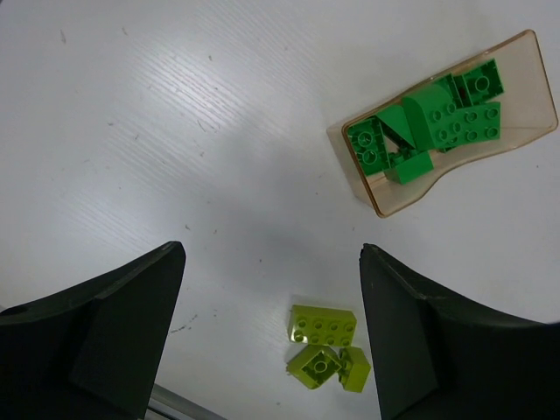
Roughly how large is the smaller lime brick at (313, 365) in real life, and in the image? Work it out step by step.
True size ≈ 4.4 cm
Edge pixels: (299, 379), (332, 350)
Apparent size = √((332 − 299)² + (379 − 350)²) = 44 px
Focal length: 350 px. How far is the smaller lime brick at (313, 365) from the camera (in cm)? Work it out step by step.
Distance from the camera = focal length × true size ÷ apparent size = 350 × 4.4 ÷ 44 = 35.0 cm
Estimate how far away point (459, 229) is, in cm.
34.8
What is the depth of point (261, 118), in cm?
30.3
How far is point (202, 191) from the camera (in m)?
0.312
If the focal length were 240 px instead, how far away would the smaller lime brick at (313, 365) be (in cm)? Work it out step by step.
Distance from the camera = focal length × true size ÷ apparent size = 240 × 4.4 ÷ 44 = 24.0 cm
